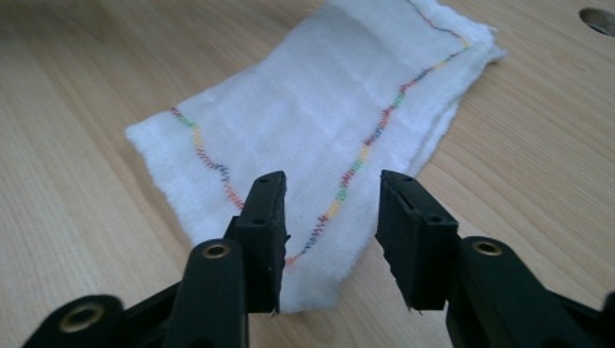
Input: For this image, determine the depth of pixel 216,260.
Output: 6.5 centimetres
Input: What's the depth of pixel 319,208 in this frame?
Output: 17.3 centimetres
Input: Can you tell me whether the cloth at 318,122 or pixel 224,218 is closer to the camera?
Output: Pixel 224,218
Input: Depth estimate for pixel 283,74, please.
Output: 22.0 centimetres
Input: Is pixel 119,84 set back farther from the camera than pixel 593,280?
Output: Yes
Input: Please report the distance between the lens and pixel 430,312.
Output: 15.0 centimetres
